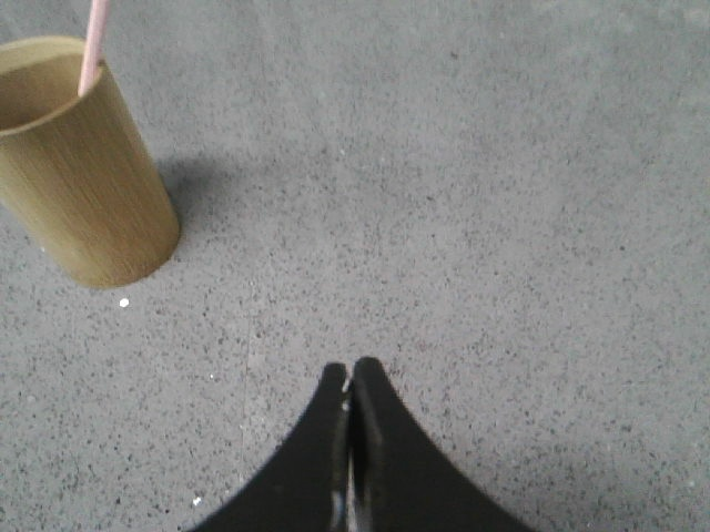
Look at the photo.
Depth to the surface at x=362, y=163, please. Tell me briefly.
From the lens, the surface at x=362, y=163 is about 406 mm away.

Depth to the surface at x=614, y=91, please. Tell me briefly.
From the lens, the surface at x=614, y=91 is about 441 mm away.

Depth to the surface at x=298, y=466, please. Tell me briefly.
From the lens, the surface at x=298, y=466 is about 75 mm away.

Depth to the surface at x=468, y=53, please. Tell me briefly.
From the lens, the surface at x=468, y=53 is about 483 mm away.

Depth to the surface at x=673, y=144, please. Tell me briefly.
From the lens, the surface at x=673, y=144 is about 402 mm away.

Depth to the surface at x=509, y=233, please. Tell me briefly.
From the lens, the surface at x=509, y=233 is about 359 mm away.

